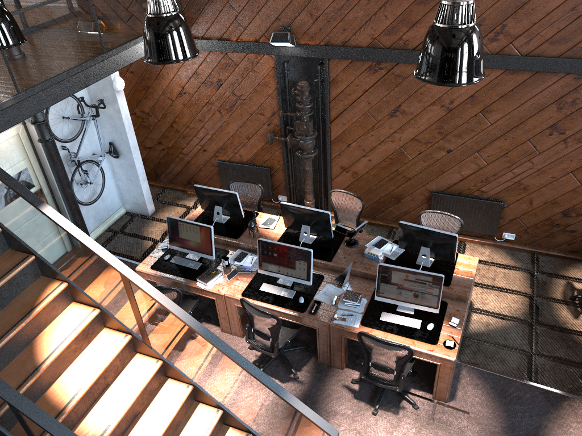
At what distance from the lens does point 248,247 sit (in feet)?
22.3

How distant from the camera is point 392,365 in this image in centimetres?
520

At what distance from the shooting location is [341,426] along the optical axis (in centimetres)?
541

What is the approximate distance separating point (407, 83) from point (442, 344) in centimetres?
352

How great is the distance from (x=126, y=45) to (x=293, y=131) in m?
2.83

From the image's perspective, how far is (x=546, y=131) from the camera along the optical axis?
6522 millimetres

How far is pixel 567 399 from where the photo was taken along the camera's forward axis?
549 centimetres

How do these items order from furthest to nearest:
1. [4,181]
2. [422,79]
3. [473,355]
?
[473,355] → [4,181] → [422,79]

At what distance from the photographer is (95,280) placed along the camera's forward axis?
13.2 ft

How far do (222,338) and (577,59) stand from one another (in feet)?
18.0

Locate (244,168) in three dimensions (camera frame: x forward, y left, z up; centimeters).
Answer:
(869, 80, 85)

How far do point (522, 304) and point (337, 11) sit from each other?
460 cm

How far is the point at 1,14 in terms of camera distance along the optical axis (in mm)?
4486

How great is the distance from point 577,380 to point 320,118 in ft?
15.7

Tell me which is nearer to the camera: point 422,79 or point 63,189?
point 422,79

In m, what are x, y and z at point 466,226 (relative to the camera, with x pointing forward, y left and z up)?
(7.66, -2.67, -0.13)

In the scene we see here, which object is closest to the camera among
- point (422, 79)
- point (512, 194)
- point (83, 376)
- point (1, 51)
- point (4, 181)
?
point (422, 79)

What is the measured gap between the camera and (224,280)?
20.9 ft

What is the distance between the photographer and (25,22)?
17.0ft

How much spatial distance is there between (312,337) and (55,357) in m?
3.36

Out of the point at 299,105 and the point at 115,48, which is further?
the point at 299,105

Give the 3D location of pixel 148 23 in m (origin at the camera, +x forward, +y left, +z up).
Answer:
(3.80, 1.08, 1.47)
